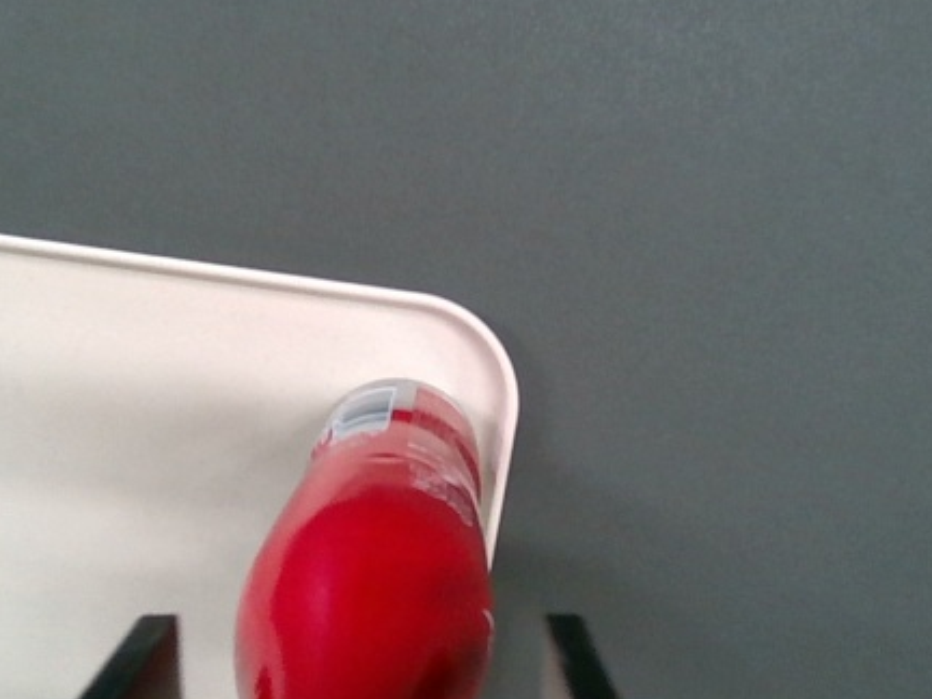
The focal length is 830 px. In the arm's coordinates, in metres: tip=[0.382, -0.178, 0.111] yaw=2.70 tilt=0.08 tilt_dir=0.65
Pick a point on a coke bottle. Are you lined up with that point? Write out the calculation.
Coke bottle: at (365, 620)
Spot straight below the gripper: (387, 449)
Offset right in the image ≈ 0.006 m, after correcting for the viewing angle (in raw pixels, the point is left of the landing spot)
Offset up in the image ≈ 0.023 m, after correcting for the viewing angle (in raw pixels, the point is below the landing spot)
Image right, in the arm's axes = (cos(yaw), sin(yaw)) = (cos(2.70), sin(2.70)) = (-0.904, 0.427)
Image up, in the arm's axes = (-sin(yaw), cos(yaw)) = (-0.427, -0.904)
Move = offset right * image right + offset up * image up = 0.006 * (-0.904, 0.427) + 0.023 * (-0.427, -0.904) = (-0.015, -0.018) m
Goal = tip + move = (0.382, -0.178) + (-0.015, -0.018) = (0.367, -0.196) m
Distance to move = sqrt((-0.015)^2 + (-0.018)^2) = 0.023 m
Lined up (within 0.02 m)? 0.023 >= 0.02, so no
